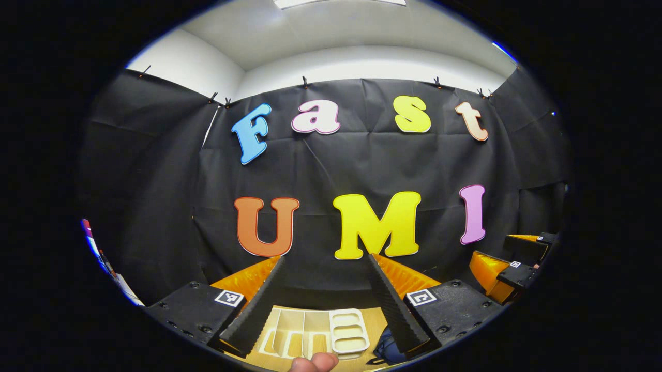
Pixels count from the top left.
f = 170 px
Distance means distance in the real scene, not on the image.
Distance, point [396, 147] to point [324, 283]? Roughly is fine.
0.68m
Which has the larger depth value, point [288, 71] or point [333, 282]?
Point [288, 71]
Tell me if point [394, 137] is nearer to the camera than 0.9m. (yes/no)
Yes
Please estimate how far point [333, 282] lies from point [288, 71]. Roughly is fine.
1.35m
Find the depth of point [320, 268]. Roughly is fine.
0.56m
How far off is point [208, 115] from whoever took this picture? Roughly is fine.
0.67m
